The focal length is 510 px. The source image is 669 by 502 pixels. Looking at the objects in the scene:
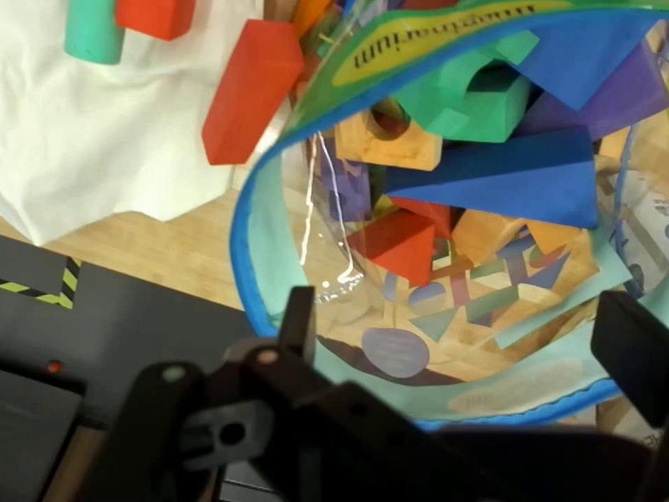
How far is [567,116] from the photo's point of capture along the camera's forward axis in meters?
0.36

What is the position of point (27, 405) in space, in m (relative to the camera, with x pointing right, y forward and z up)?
(-1.310, 2.269, -0.662)

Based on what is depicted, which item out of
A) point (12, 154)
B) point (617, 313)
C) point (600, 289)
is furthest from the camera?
point (12, 154)

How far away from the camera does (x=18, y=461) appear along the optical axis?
2124mm

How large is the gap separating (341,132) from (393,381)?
0.20 meters

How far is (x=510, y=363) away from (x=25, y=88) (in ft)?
1.51

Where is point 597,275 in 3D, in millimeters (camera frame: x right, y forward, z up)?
(184, 348, -17)

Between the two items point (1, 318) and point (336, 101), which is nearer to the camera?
point (336, 101)

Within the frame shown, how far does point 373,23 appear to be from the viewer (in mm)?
216

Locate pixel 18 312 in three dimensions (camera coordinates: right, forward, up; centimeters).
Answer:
(-125.3, 211.0, -24.6)

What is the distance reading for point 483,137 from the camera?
1.171ft

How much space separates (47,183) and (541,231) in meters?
0.43

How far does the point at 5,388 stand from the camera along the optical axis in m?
2.26

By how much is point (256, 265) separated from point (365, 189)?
0.470ft

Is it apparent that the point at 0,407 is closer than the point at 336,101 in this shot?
No

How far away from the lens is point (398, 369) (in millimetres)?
406

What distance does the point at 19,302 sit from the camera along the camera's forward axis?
207.7cm

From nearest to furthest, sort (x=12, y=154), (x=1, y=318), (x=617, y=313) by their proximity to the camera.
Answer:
(x=617, y=313) → (x=12, y=154) → (x=1, y=318)

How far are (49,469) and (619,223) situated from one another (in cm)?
241.6

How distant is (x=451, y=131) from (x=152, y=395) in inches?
10.29

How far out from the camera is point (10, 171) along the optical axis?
1.522 feet

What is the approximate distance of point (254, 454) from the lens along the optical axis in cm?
11.5

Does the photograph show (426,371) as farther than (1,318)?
No
